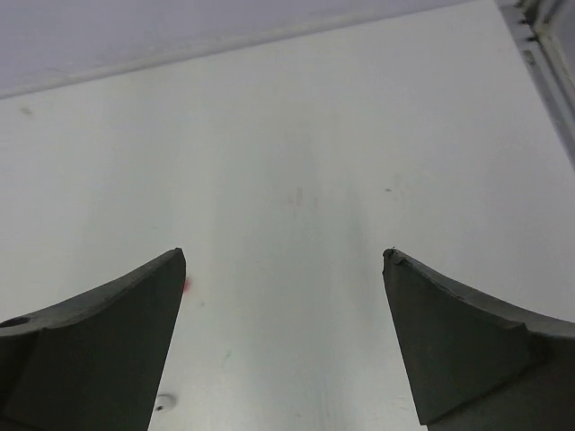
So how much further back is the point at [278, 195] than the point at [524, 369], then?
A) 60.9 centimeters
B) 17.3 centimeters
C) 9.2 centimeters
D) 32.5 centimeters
D
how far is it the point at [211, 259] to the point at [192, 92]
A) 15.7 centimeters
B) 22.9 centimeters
B
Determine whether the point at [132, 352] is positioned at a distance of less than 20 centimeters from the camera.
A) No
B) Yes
B
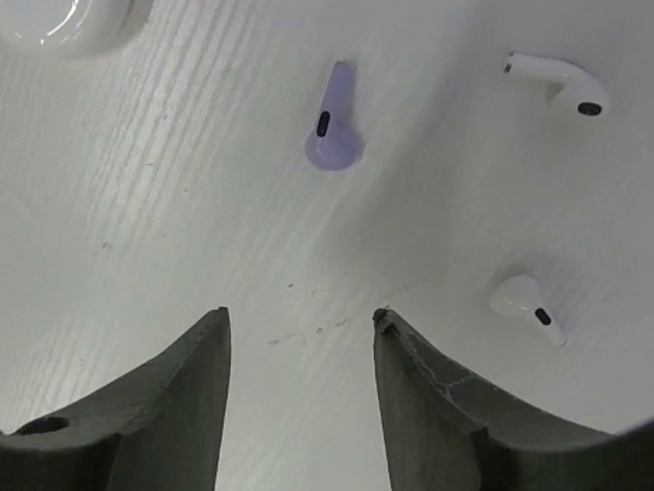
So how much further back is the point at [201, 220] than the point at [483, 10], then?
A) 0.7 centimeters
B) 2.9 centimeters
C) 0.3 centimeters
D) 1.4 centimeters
B
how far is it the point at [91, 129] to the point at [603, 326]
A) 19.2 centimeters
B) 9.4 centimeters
A
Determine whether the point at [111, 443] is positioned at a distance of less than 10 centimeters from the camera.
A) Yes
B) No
A
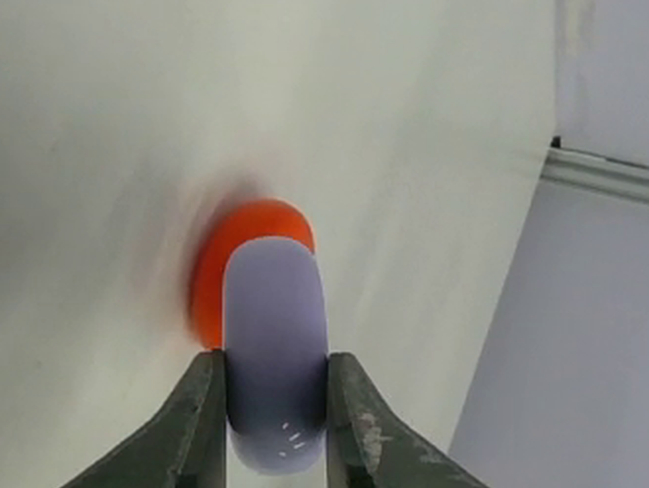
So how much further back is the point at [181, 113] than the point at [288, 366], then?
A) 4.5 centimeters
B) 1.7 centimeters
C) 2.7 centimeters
A
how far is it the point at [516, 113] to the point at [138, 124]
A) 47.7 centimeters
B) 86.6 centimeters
A
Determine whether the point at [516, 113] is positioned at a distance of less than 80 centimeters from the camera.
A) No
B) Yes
B
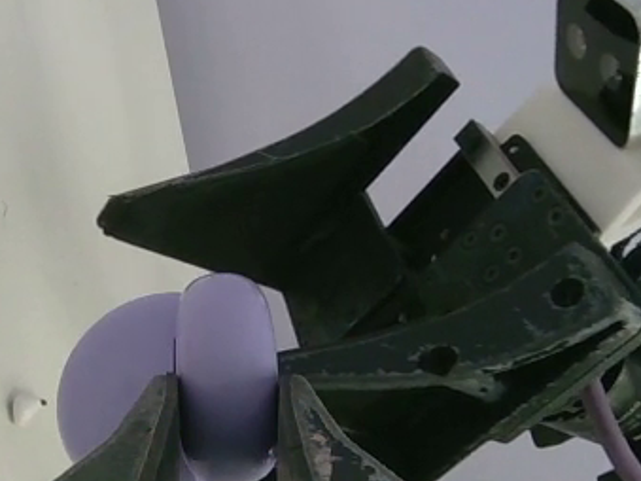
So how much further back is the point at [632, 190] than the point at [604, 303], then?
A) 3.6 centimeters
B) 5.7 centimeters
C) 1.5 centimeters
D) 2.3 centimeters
A
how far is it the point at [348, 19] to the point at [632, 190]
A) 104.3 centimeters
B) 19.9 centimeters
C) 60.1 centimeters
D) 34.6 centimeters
C
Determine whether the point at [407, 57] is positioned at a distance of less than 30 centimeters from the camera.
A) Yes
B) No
A
